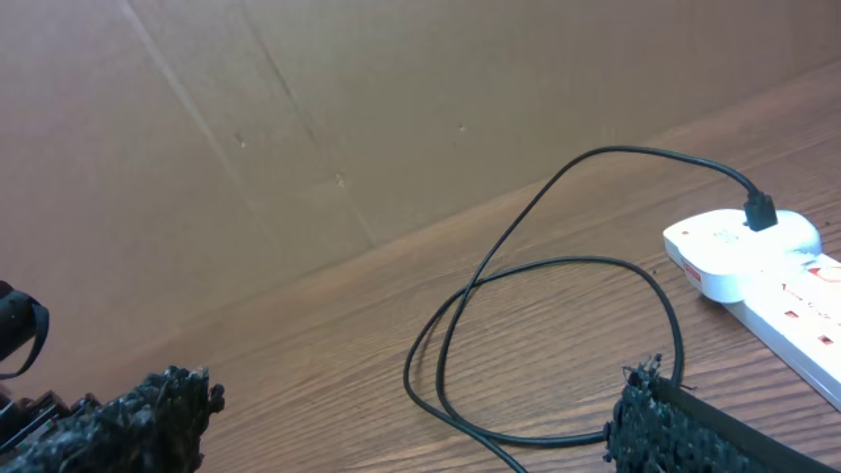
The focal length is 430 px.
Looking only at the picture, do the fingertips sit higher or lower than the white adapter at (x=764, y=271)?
Lower.

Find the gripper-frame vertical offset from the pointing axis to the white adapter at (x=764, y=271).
Down: 0.056 meters.

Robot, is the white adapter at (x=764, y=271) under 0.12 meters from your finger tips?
No.

